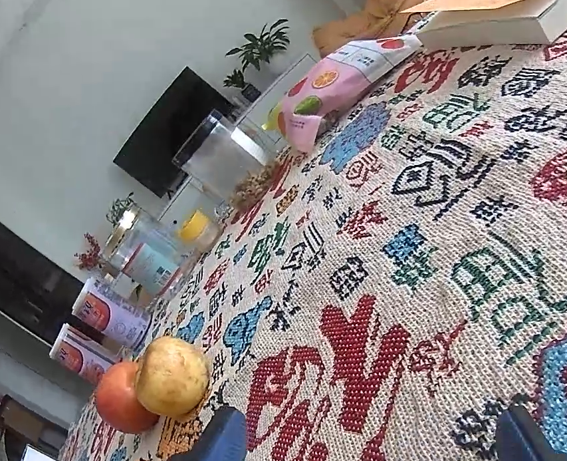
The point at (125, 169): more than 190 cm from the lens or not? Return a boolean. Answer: True
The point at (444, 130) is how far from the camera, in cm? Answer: About 26.1 cm from the camera.
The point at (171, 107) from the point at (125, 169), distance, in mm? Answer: approx 574 mm
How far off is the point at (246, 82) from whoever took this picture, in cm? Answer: 281.7 cm, roughly.
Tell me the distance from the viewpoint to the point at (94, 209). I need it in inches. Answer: Its depth is about 120.2 in.
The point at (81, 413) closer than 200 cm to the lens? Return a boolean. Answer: True
